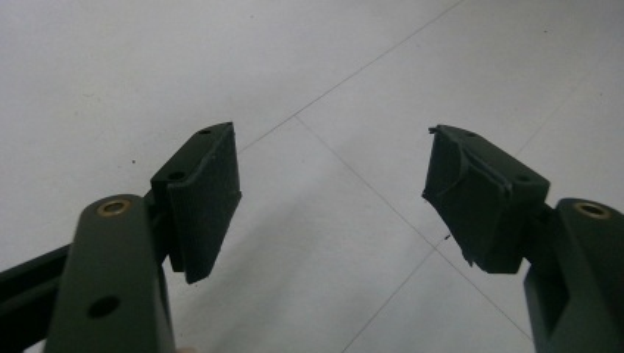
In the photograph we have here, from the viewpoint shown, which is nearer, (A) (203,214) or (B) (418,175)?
(A) (203,214)

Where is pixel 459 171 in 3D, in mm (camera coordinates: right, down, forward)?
(42, -2, 90)

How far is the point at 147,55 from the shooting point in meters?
0.175

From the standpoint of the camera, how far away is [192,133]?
0.155 metres

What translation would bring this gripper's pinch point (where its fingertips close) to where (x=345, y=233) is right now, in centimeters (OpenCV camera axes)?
(1.0, 2.9, 3.1)

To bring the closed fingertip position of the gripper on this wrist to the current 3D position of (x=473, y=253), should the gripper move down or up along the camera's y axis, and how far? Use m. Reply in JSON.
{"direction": "down", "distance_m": 0.026}

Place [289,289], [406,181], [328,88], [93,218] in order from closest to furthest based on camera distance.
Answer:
[93,218] < [289,289] < [406,181] < [328,88]

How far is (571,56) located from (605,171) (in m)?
0.084

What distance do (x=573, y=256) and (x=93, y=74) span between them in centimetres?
20.7

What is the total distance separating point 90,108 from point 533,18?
27.7cm

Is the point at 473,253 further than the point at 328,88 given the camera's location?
No

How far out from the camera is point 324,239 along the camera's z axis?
137 millimetres

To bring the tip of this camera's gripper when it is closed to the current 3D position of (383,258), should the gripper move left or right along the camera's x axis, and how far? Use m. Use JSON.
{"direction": "right", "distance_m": 0.025}

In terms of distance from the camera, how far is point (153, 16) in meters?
0.188

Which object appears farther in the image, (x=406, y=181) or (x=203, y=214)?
(x=406, y=181)

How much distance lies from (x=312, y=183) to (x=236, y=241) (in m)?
0.043

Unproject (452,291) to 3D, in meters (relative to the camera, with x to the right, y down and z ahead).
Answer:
(0.058, 0.048, 0.131)

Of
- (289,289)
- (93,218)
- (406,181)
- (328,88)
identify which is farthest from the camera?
(328,88)

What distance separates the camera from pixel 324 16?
0.200 m

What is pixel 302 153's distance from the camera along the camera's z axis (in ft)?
0.508

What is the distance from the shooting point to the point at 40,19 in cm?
18.0

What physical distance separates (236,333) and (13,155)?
0.127 metres

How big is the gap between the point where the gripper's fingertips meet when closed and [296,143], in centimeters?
5.2

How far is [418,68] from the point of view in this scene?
0.613 feet

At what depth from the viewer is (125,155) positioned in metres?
0.147

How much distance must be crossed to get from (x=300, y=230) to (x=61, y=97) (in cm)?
13.7

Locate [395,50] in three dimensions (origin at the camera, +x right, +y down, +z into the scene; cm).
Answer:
(5.0, -7.6, 19.2)
